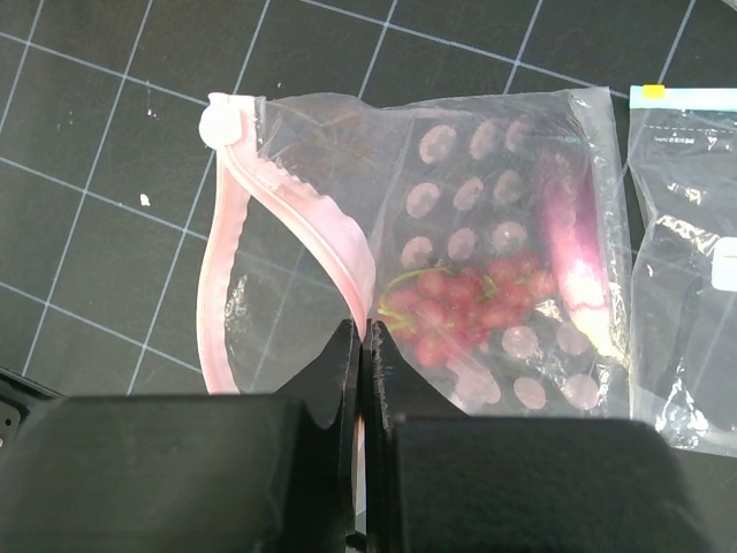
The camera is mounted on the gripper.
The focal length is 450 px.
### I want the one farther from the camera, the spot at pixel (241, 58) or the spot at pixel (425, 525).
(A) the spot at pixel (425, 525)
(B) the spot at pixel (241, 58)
B

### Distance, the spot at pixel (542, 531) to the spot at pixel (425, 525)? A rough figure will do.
8 mm

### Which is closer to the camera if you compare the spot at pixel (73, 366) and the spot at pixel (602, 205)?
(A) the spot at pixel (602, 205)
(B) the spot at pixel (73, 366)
A

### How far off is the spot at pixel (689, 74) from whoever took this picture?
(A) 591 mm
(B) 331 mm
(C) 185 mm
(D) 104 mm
B

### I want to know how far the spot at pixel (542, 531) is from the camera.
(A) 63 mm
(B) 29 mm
B

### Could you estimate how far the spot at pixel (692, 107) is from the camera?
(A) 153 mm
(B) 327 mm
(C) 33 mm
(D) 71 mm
B

